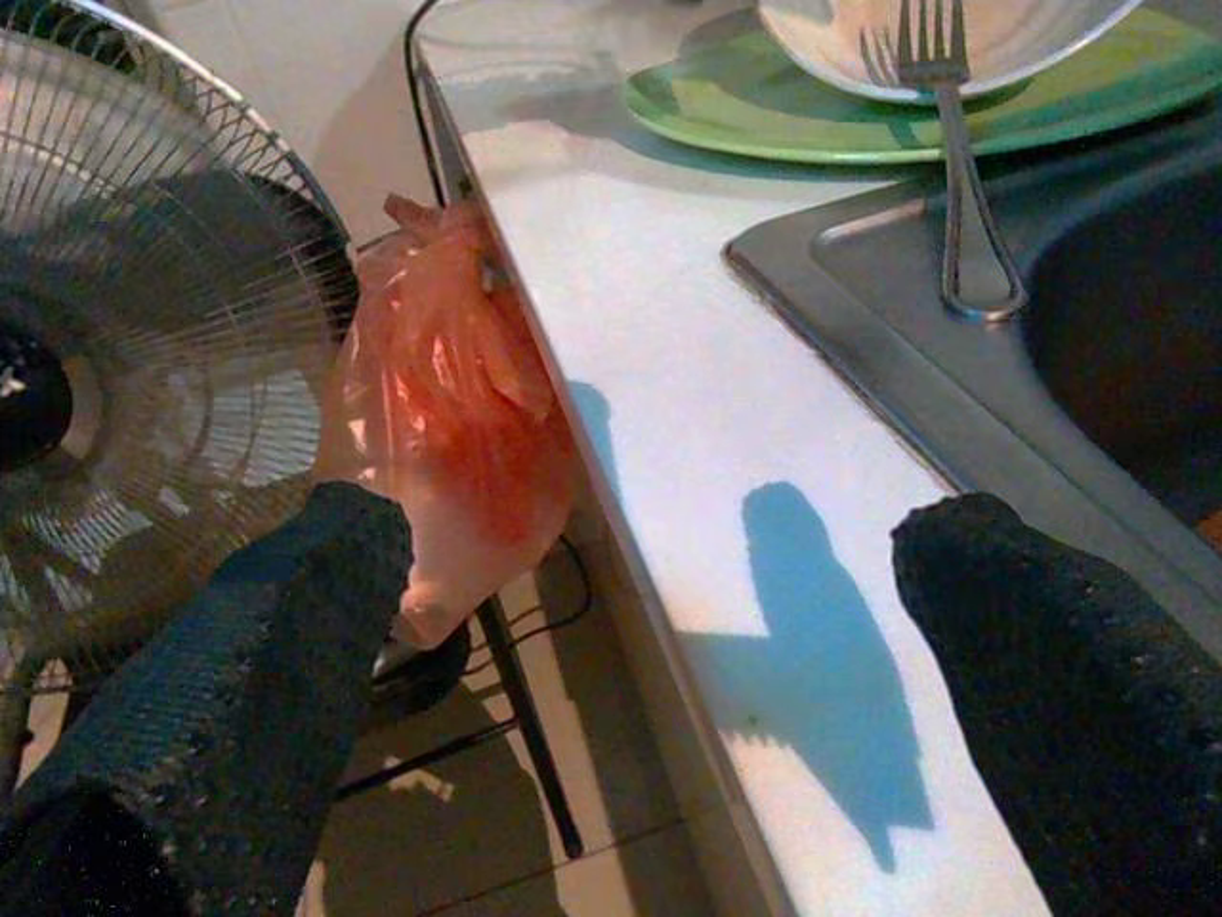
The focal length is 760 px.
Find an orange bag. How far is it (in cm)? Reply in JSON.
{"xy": [459, 400], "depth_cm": 48.7}
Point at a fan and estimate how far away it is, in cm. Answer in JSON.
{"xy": [132, 365], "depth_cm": 50.7}
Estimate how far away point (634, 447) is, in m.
0.199
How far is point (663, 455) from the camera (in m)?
0.194
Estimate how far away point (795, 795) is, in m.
0.126
